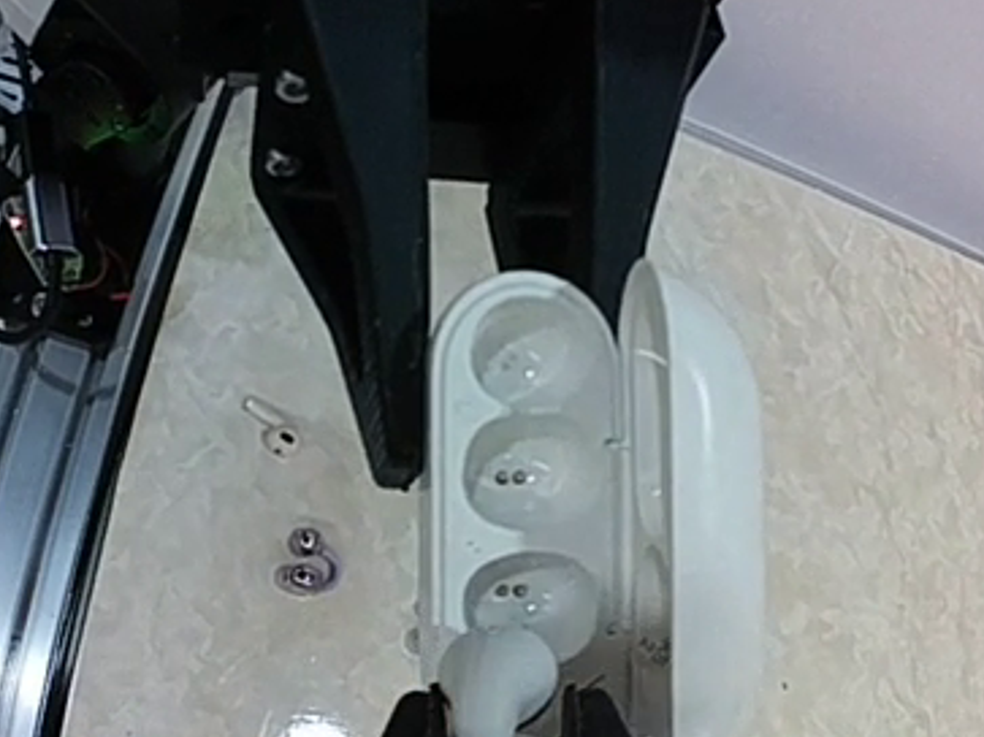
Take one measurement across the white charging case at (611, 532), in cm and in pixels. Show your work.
Real size ≈ 3.9 cm
Edge pixels: (421, 532), (763, 532)
Size in pixels = 763 - 421 = 342 px
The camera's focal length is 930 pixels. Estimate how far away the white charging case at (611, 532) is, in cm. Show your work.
Depth = focal length × real size / size in pixels = 930 × 3.9 / 342 = 10.6 cm
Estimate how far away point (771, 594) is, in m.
0.480
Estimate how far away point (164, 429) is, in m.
0.391
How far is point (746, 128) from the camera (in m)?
0.679
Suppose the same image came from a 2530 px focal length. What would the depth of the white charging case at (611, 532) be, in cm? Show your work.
Depth = focal length × real size / size in pixels = 2530 × 3.9 / 342 = 28.9 cm
